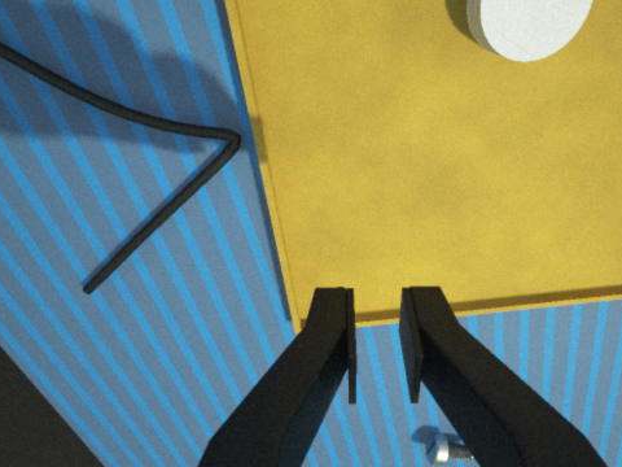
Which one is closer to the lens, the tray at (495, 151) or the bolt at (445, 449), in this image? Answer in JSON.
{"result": "tray"}
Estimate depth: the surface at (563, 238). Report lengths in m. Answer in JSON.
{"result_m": 0.228}
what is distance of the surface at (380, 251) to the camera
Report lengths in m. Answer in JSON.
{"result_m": 0.235}
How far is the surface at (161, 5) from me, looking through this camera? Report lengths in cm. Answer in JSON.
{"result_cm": 18.0}
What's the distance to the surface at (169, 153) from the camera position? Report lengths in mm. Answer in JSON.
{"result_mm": 212}
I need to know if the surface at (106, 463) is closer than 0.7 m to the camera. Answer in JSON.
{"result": true}
